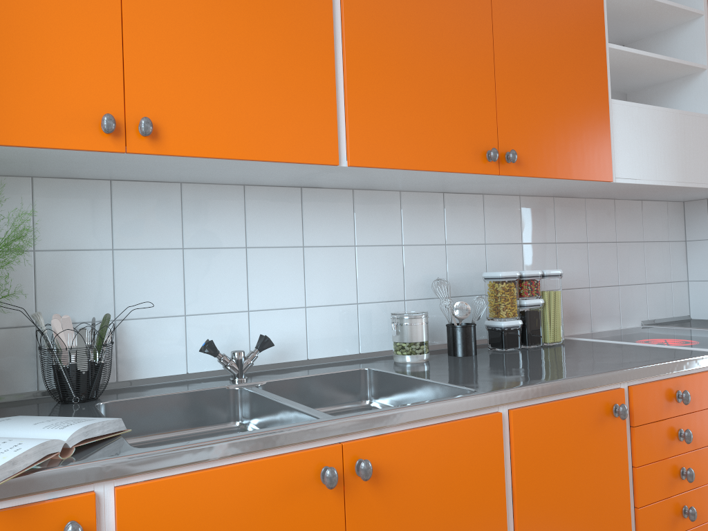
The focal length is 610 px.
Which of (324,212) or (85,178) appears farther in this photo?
(324,212)

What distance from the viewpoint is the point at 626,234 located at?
8.71 feet

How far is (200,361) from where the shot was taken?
172 cm

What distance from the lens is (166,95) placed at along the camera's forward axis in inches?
52.8

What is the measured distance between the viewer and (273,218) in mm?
1844

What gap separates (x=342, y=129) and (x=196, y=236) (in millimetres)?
514

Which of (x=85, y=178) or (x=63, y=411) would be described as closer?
(x=63, y=411)

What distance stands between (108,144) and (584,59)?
1555 mm

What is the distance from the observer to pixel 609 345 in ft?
6.72

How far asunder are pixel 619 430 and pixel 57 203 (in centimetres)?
154

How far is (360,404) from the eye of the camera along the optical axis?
1.76m

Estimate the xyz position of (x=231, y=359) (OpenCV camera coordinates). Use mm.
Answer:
(-277, 269, 1628)

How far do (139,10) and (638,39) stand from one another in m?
2.21

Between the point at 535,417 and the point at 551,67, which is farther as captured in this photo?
the point at 551,67

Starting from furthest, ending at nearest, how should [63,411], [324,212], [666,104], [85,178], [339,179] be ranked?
[666,104] > [324,212] > [339,179] > [85,178] > [63,411]

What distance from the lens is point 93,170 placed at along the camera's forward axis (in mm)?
1481

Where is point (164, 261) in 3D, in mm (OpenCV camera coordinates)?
(-470, 6, 1680)

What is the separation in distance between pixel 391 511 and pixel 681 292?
7.32ft

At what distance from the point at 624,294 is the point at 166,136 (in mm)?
2112

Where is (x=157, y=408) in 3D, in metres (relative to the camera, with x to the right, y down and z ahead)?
(-0.43, 0.36, 1.49)

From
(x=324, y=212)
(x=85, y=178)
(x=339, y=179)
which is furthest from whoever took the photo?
(x=324, y=212)

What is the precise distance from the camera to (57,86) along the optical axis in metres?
1.23

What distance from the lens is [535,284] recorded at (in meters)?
2.08
